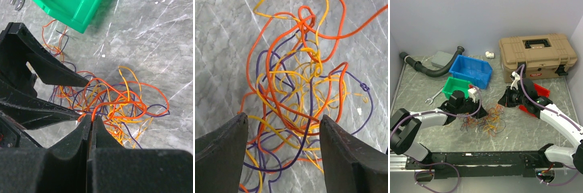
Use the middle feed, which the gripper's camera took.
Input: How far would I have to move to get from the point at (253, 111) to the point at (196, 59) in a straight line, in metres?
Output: The distance is about 0.075 metres.
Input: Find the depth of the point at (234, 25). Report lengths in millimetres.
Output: 233 millimetres, roughly.
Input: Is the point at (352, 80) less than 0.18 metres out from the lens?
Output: no
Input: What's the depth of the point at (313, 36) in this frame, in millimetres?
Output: Approximately 287 millimetres.
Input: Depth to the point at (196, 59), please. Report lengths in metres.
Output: It's 0.207 metres away.
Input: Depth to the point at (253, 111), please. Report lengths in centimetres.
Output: Roughly 22.7 centimetres.
